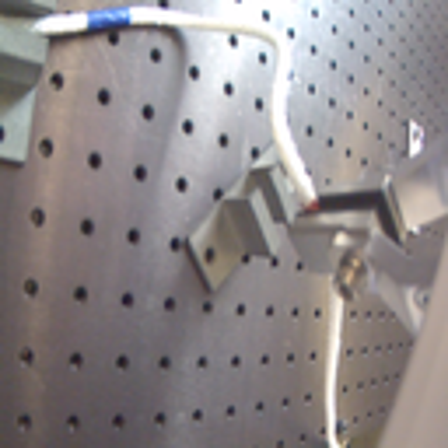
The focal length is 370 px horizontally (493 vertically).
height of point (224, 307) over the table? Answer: Its height is 0 mm.
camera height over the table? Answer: It's 176 mm up.
